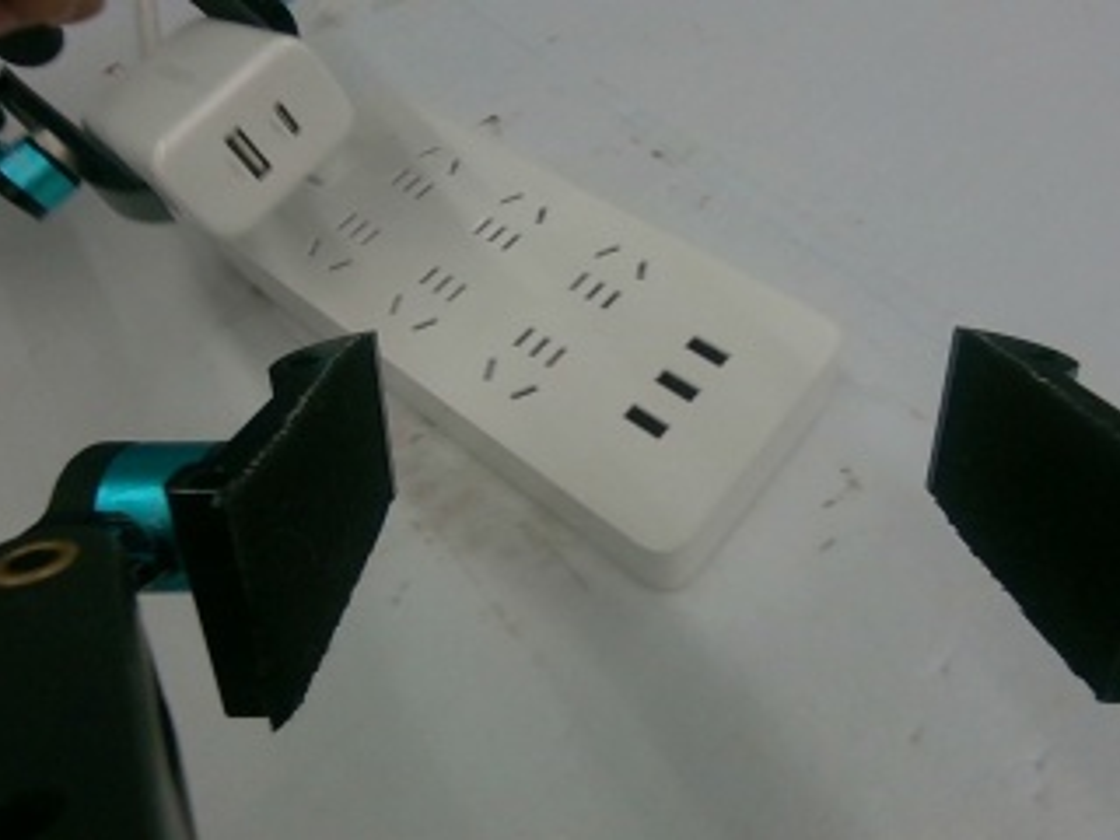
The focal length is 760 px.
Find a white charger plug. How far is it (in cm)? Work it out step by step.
Pixel: (222, 117)
Edge pixels: (158, 186), (299, 45)
Size in the image = sqrt((299 - 158)^2 + (186 - 45)^2) = 199 px
Real size ≈ 5.0 cm
Distance = focal length * real size / size in the image = 760 * 5.0 / 199 = 19.1 cm
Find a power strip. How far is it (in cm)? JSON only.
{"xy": [610, 362], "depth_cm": 21.6}
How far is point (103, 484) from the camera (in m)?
0.081
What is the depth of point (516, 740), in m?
0.195
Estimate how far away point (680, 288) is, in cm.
22.5
